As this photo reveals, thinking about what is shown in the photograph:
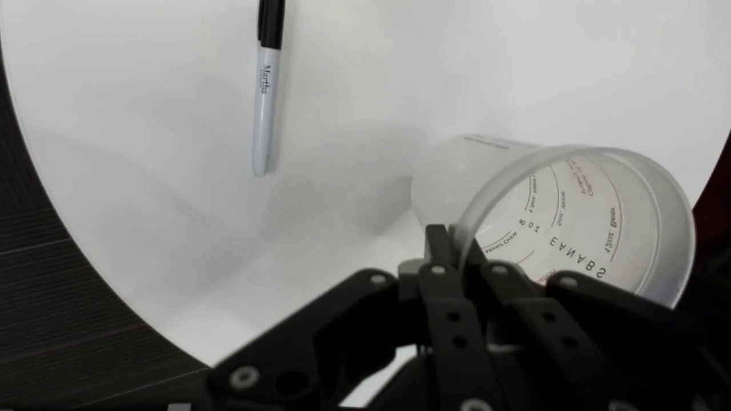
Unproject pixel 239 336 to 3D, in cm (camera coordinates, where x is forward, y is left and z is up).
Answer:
(35.4, 11.0, -10.9)

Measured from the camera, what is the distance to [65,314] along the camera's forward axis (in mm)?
1044

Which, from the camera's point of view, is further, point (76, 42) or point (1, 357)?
point (1, 357)

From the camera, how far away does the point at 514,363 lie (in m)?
0.092

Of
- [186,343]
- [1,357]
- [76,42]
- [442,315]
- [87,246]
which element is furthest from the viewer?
[1,357]

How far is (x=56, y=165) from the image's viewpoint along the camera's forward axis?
273 mm

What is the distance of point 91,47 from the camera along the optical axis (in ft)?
0.836

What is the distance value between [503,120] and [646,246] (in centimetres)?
18.5

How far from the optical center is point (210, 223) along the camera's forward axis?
1.034ft

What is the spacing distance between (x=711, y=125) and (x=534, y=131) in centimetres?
21.3

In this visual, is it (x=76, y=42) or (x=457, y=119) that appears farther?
(x=457, y=119)

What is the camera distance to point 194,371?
1.219 metres

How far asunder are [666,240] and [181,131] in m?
0.286

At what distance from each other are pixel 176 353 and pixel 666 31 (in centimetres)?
127.1

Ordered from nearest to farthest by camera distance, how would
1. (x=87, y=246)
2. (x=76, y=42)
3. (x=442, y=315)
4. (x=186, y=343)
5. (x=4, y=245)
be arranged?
(x=442, y=315), (x=76, y=42), (x=87, y=246), (x=186, y=343), (x=4, y=245)

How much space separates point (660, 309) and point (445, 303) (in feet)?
0.184

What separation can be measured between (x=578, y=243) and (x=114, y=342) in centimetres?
123.2

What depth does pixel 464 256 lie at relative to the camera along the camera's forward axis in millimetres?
144

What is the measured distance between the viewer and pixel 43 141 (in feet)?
0.874

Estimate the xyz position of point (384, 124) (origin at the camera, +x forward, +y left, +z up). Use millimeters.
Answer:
(325, -12, 64)

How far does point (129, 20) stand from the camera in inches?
10.05

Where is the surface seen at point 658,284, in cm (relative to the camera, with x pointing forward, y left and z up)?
(18.7, -12.9, -3.5)

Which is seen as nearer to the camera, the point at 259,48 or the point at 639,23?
the point at 259,48
